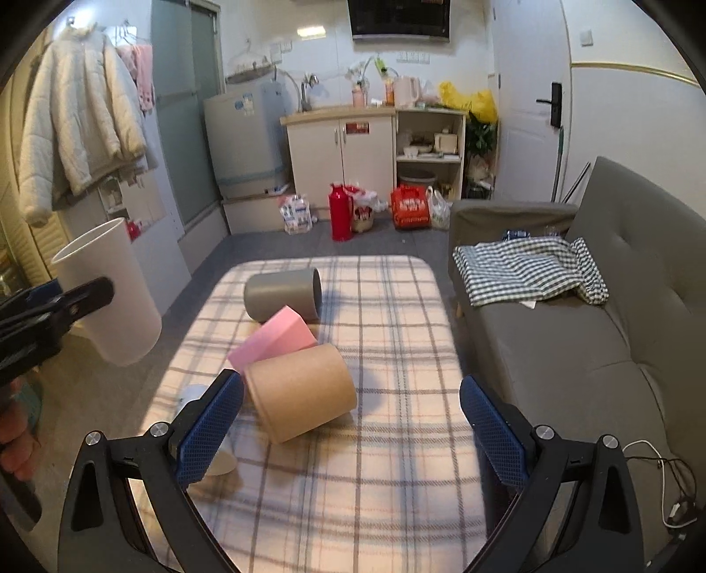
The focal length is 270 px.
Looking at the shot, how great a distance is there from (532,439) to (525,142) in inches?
69.54

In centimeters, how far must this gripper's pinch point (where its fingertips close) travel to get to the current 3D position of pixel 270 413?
10.9

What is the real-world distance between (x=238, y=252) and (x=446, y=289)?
1280mm

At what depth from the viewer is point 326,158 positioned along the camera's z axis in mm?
1616

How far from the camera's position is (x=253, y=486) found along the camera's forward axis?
0.20 metres

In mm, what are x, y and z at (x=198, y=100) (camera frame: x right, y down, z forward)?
(-1063, -1346, 1282)

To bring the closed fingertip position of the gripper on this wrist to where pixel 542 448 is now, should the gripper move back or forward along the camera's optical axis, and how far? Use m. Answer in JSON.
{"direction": "back", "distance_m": 0.073}

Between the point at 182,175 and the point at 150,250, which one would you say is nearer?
the point at 150,250

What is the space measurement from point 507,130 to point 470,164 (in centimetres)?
41.8

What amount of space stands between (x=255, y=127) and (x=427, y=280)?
159.3 centimetres

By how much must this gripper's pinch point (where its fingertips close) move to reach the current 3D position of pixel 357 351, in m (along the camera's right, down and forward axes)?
(0.004, 0.033, 0.205)

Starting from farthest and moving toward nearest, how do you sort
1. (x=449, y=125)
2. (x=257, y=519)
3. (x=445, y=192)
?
1. (x=445, y=192)
2. (x=449, y=125)
3. (x=257, y=519)

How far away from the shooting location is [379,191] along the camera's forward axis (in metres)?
1.73

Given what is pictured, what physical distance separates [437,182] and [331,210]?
0.87 metres

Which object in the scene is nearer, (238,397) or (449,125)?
(238,397)

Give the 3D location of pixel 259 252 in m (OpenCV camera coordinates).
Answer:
(-0.583, -0.271, 1.613)

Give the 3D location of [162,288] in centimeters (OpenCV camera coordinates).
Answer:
(-101.2, -3.9, 118.9)

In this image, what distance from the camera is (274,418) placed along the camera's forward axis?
0.638 feet

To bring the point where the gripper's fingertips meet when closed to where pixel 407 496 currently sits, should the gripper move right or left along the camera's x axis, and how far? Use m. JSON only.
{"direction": "right", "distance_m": 0.048}

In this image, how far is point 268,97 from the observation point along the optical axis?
136.4cm

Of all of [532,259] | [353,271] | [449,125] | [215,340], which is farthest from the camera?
[449,125]

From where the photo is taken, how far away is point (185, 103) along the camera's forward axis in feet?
3.81

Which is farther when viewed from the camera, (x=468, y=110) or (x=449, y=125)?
(x=449, y=125)

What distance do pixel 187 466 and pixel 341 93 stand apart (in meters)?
2.21

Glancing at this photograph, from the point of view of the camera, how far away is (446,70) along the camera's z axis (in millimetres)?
1410

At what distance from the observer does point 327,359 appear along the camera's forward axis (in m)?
0.24

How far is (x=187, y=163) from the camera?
133.4 centimetres
